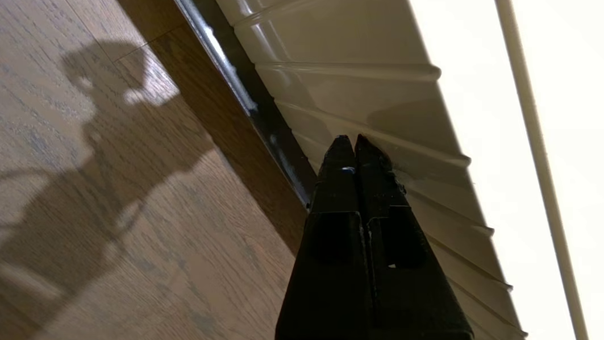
If I drew a straight line from the surface at [240, 272] to the surface at [164, 257], how long would it be? Reply in plain English.

My estimate is 4.2 inches.

Find the distance between the surface at [55, 251] and the surface at [86, 152]. Reply in plain English.

Approximately 5.0 inches.

Tell me the distance between the camera and the surface at [76, 1]. Reply in plain English.

The camera is 15.5 inches from the surface at [76, 1].

I want to know how far the surface at [55, 251] is from the camera. Reply in plain English.

17.7 inches, roughly.

In terms of depth, which comes first from the camera: the surface at [86, 152] or the surface at [240, 272]? Reply in plain English.

Going with the surface at [86, 152].

How much distance separates the camera from the surface at [136, 140]? Reply in plain English.

The depth is 17.7 inches.

